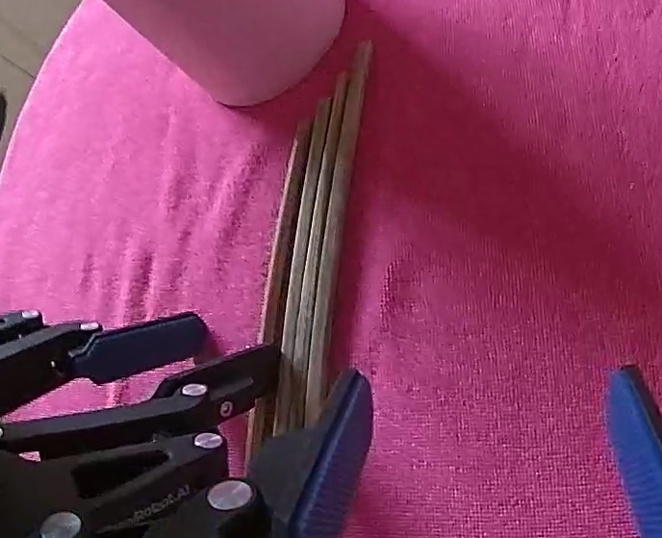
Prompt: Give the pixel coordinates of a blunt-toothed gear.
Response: I don't see the blunt-toothed gear anywhere in the frame.

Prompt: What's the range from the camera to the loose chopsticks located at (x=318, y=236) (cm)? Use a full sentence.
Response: The distance between the camera and the loose chopsticks located at (x=318, y=236) comes out to 21.5 centimeters.

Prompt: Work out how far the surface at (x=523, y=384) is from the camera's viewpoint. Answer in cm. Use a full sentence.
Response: The surface at (x=523, y=384) appears at a camera distance of 17.0 centimeters.

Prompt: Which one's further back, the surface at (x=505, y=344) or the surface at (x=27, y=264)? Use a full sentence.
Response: Of the surface at (x=505, y=344) and the surface at (x=27, y=264), the camera is farther from the surface at (x=27, y=264).

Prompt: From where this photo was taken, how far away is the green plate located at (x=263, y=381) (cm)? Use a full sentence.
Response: This image doesn't seem to have a green plate in it.

